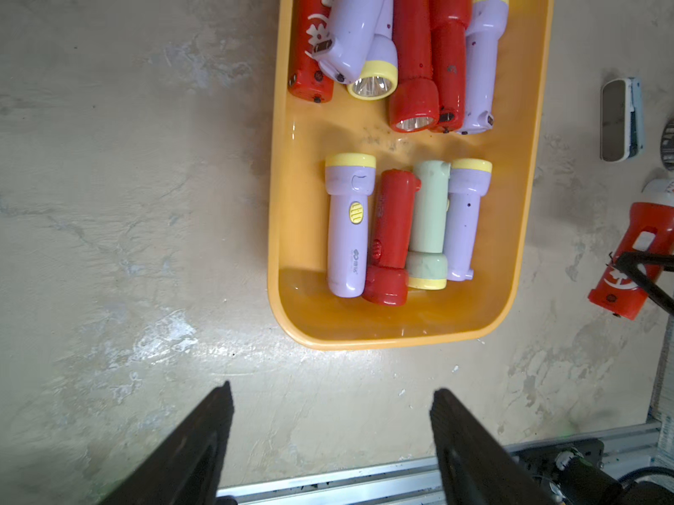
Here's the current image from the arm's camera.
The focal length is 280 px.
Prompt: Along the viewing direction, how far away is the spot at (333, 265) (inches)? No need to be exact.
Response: 10 inches.

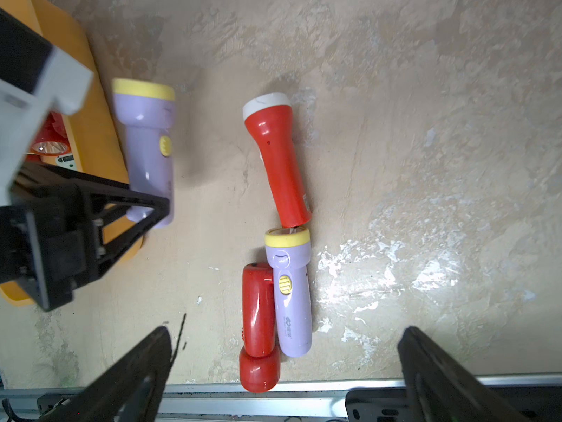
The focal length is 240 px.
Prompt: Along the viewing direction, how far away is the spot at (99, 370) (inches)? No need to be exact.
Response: 16 inches.

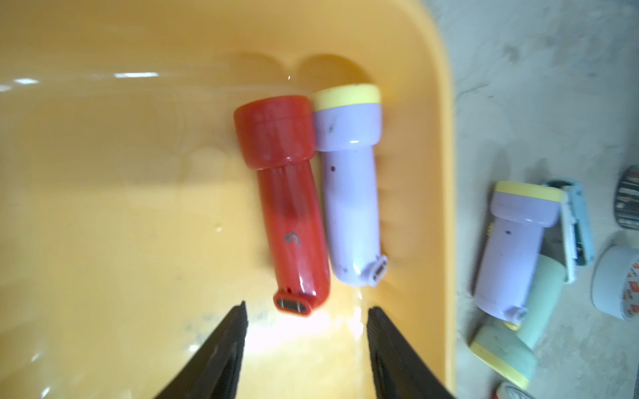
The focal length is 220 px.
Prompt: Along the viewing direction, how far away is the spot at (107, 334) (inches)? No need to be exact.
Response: 5 inches.

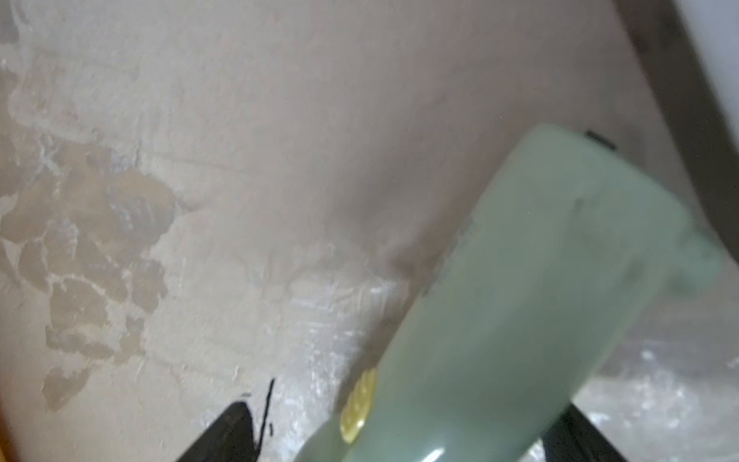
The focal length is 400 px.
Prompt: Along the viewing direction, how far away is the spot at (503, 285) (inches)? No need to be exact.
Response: 3 inches.

